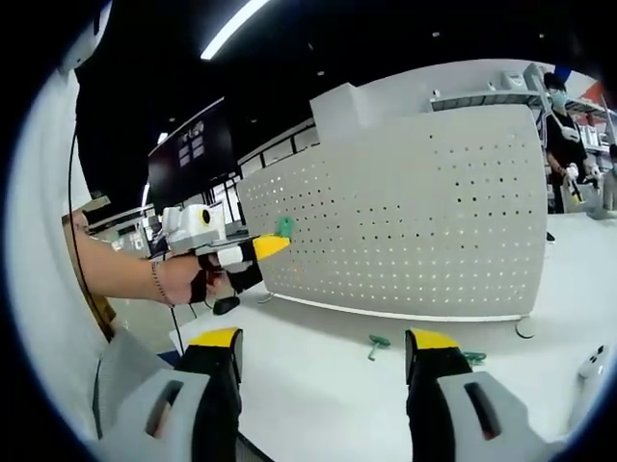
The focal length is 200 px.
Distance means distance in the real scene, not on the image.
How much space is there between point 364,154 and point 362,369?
14.26 inches

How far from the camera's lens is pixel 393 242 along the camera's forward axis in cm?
34.6

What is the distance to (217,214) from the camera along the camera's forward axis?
82.4 cm

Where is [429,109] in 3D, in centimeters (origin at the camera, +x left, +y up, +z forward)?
(-113.9, 132.4, 158.7)

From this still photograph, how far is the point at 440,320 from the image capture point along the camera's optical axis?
326 millimetres

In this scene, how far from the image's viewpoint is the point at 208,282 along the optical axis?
271 mm

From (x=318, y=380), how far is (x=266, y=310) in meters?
0.32

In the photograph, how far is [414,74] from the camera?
1869 mm

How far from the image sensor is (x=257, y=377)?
292 mm

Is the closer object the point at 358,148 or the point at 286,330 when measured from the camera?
the point at 358,148

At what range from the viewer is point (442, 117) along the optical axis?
0.752ft

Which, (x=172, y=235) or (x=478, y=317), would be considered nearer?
(x=172, y=235)

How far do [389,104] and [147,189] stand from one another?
5.00m

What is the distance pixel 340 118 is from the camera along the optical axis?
260.7 cm

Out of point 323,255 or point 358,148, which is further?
point 323,255

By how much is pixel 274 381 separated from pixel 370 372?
0.16 meters

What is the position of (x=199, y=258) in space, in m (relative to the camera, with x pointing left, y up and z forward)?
(0.164, -0.030, 0.242)

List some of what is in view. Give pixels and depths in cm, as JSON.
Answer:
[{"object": "plate", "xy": [415, 212], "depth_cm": 30.7}]
